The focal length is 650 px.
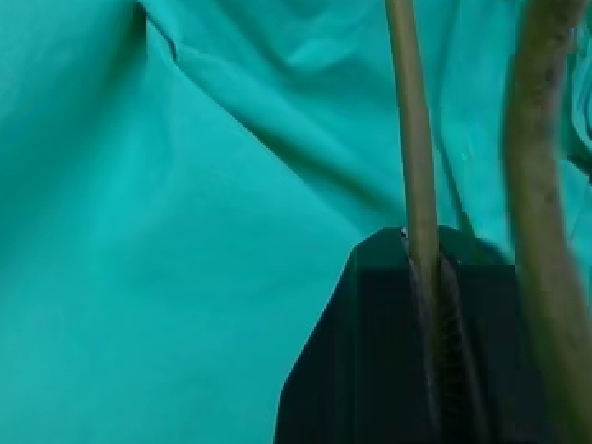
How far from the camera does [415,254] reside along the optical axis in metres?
0.080

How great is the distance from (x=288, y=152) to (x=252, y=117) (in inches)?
0.44

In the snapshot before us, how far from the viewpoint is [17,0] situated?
14.6cm

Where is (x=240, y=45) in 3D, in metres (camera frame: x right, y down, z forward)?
(-0.013, -0.041, 0.150)

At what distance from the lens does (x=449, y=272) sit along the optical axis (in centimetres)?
7.4

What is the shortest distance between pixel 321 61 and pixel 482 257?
0.083 m

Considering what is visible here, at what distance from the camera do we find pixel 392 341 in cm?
6.7

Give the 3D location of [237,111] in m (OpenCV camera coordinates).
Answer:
(-0.013, -0.025, 0.146)

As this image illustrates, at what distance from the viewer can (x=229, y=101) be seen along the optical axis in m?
0.146

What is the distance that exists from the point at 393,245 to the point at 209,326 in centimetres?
6.4

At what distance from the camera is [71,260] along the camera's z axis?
0.139m

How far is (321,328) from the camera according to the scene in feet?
0.249

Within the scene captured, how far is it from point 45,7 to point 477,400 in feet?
0.425

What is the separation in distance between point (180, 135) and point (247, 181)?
0.018m

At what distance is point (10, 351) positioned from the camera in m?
0.134

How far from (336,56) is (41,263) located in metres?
0.077

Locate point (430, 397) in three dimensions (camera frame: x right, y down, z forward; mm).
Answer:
(13, 17, 63)

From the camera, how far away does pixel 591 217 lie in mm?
140
